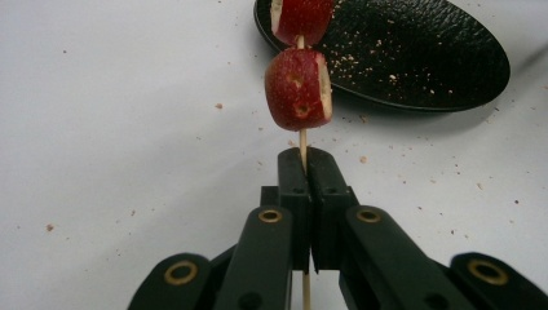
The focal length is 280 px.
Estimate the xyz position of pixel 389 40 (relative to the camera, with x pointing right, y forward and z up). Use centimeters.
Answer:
(10.2, 24.6, 10.1)

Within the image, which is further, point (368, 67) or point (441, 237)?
point (368, 67)

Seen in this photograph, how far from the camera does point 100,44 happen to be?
0.209m

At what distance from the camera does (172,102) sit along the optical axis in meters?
0.181

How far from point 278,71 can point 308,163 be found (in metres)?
0.030

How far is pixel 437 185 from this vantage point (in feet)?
0.542

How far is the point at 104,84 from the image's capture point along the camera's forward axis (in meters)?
0.184

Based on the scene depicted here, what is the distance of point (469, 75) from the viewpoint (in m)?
0.213

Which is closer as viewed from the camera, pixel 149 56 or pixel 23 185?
pixel 23 185

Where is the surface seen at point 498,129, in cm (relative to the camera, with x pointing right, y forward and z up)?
(16.3, 20.3, 1.9)

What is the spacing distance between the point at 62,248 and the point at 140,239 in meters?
0.032

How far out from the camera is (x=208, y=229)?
5.27 inches

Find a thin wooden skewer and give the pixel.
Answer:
(301,137)

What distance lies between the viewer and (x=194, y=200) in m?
0.142

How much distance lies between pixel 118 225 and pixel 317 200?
0.333 ft

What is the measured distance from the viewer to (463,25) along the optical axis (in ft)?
0.843

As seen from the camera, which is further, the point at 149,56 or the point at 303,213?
the point at 149,56

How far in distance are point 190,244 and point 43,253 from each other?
0.061 metres
